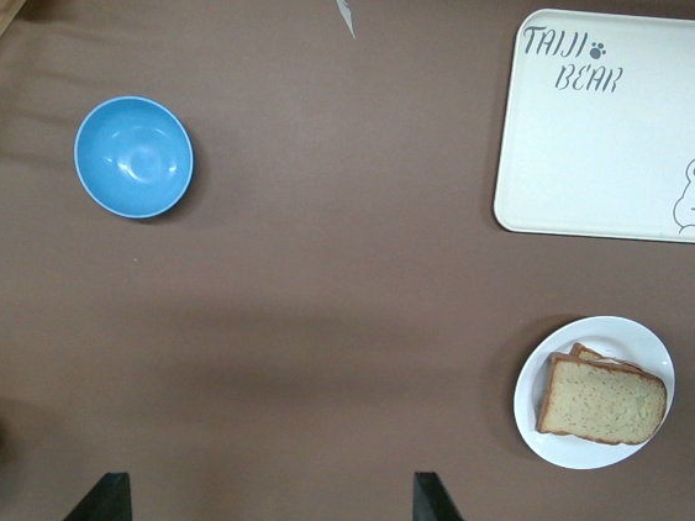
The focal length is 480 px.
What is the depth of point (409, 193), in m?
0.614
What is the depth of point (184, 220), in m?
0.611
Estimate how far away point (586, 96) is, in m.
0.594
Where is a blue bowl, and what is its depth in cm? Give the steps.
Pixel: (133, 151)
Edge pixels: (133, 96), (133, 217)
Span in the image = 217 - 96 = 121 px
True span ≈ 13.7 cm
Depth = focal length * true span / span in the image = 480 * 13.7 / 121 = 54.3 cm
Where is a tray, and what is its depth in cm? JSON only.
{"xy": [598, 153], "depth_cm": 60.9}
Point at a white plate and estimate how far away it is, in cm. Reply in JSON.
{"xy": [622, 338], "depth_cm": 64.2}
